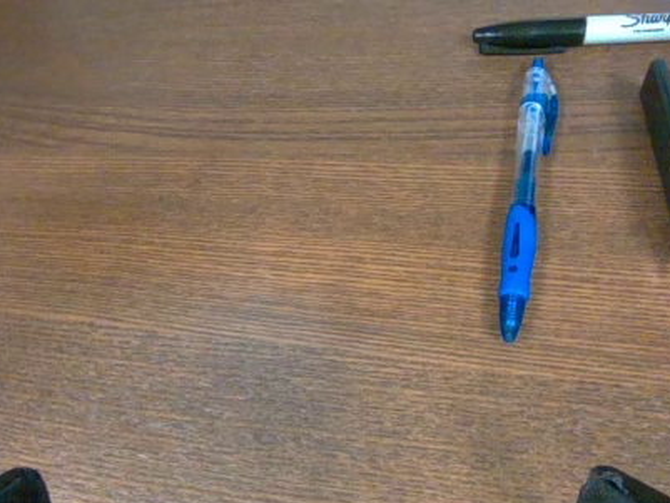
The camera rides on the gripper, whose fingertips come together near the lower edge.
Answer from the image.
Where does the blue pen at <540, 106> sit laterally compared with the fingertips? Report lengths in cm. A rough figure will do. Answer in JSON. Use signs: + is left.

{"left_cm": -10}

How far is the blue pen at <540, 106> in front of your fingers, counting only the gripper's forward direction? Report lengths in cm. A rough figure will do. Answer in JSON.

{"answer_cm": 18}

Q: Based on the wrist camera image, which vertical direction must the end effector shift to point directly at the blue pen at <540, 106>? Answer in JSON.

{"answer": "up"}

